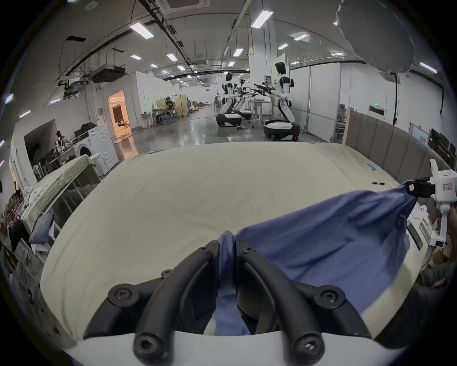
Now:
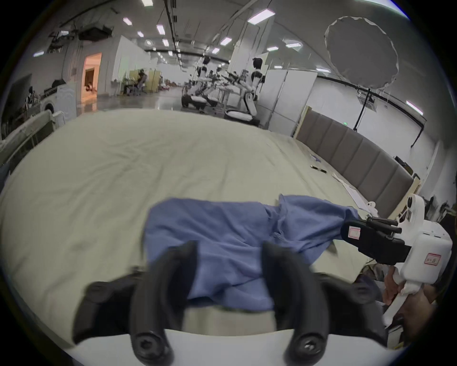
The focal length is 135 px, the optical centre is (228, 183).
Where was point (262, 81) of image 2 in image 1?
[291, 85]
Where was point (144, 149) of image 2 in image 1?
[224, 213]
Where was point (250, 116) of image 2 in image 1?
[290, 124]
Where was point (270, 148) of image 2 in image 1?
[333, 173]
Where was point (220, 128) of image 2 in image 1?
[280, 158]
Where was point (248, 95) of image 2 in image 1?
[282, 103]
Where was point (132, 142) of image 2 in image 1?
[205, 204]
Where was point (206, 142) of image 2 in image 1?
[279, 187]
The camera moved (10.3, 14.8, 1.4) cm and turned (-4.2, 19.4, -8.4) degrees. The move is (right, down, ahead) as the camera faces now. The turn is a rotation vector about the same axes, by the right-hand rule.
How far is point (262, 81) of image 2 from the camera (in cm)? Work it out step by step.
Match in image 1: (291, 85)
Lens distortion: too large to triangulate
Estimated depth: about 205.9 cm
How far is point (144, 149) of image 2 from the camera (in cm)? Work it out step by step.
Match in image 1: (224, 213)
Lens distortion: too large to triangulate
Estimated depth: about 34.8 cm
